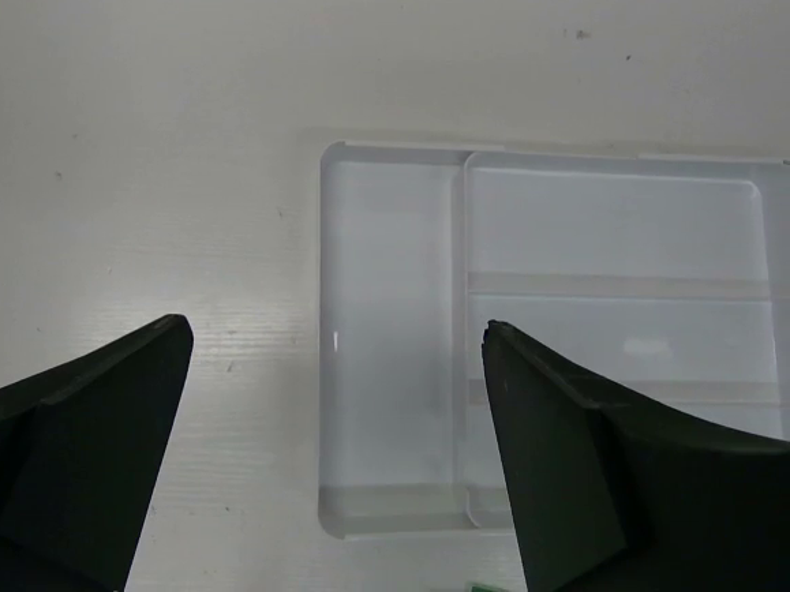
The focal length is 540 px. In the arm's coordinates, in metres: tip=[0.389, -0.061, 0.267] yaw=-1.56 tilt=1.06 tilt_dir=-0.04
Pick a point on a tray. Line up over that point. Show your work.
Tray: pixel (388, 347)
Spot straight below the gripper: (314, 351)
Error right in the picture ~ 0.054 m
Error up in the picture ~ 0.004 m
Picture right, in the arm's axes = (cos(yaw), sin(yaw)) = (cos(-1.56), sin(-1.56)) = (0.011, -1.000)
Picture up, in the arm's axes = (-sin(yaw), cos(yaw)) = (1.000, 0.011)
Move = error right * picture right + error up * picture up = 0.054 * (0.011, -1.000) + 0.004 * (1.000, 0.011) = (0.005, -0.054) m
Goal = tip + move = (0.389, -0.061) + (0.005, -0.054) = (0.394, -0.115) m
Length of the move = sqrt(0.005**2 + (-0.054)**2) = 0.054 m
Lined up already (within 0.02 m)? 0.054 >= 0.02, so no
